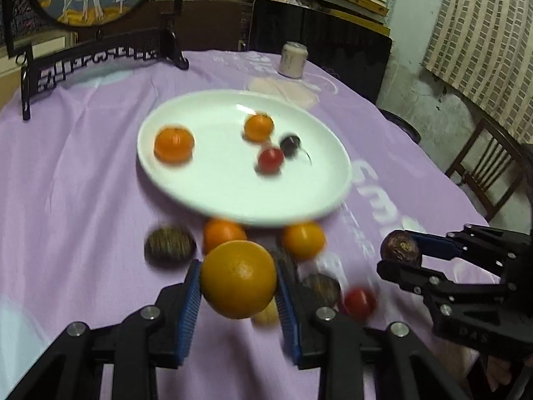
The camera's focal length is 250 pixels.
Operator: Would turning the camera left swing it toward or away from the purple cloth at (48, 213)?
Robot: toward
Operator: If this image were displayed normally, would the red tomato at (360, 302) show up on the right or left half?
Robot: right
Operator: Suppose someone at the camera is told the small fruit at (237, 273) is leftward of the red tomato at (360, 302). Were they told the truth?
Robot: yes
